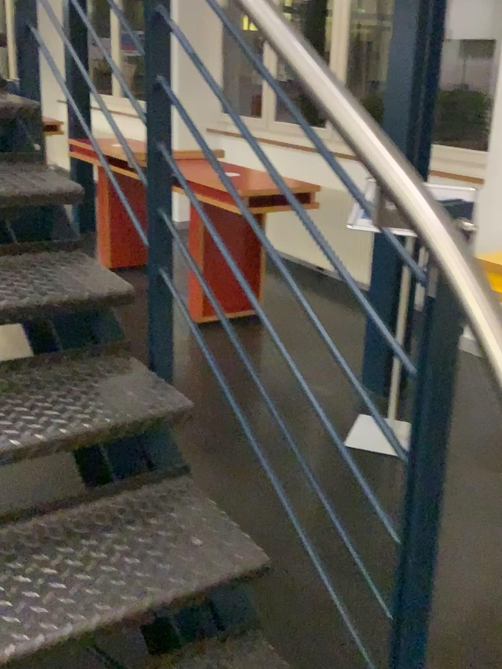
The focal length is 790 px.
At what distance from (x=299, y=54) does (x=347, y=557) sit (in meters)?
1.78

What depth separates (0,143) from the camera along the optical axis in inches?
85.1

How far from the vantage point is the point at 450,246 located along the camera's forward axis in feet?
2.94

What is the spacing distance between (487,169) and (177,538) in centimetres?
333

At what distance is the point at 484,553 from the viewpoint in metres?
2.53

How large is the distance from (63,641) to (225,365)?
2.53 meters

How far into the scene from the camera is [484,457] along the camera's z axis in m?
3.11

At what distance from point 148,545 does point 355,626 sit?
96 centimetres

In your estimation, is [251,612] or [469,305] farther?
[251,612]

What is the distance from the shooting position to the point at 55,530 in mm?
1451

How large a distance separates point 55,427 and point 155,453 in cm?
26

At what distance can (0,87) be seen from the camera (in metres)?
2.24

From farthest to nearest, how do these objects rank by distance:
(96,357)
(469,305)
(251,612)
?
(96,357) → (251,612) → (469,305)

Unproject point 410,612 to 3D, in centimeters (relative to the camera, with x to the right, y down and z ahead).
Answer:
(24, 41, 116)

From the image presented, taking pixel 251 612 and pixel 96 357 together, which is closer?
pixel 251 612

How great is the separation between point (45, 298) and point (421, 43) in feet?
7.39

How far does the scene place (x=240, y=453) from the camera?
3.19 metres

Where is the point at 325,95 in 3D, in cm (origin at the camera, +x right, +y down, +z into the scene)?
(10, -31, 102)

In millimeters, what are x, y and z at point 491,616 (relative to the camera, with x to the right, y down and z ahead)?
(693, 811, 2261)

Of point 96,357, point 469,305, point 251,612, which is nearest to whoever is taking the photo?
point 469,305

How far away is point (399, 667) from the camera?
1195 millimetres

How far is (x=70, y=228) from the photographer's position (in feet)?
6.61
